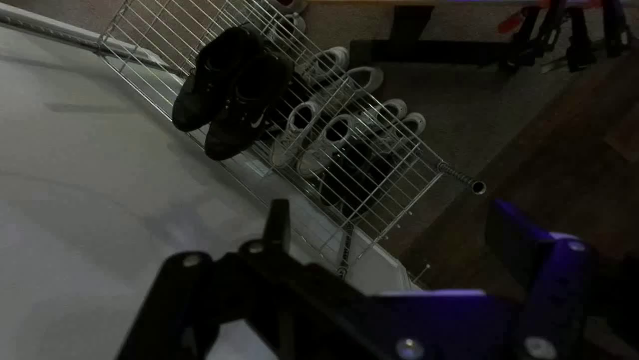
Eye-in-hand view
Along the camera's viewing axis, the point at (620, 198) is 1.55 m out.
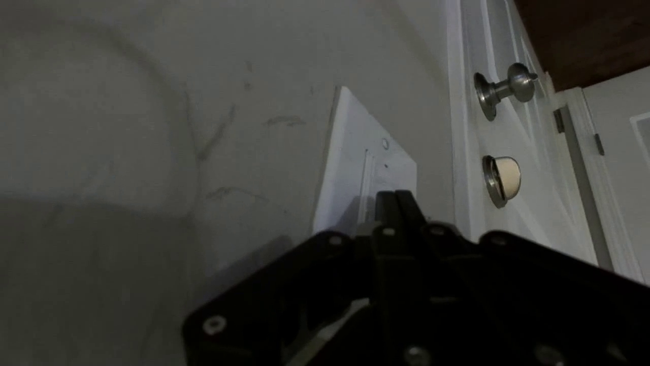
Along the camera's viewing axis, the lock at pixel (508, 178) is 0.44 m out.
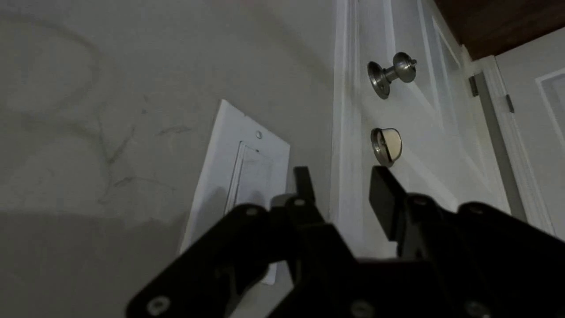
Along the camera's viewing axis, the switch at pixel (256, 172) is 0.26 m out.
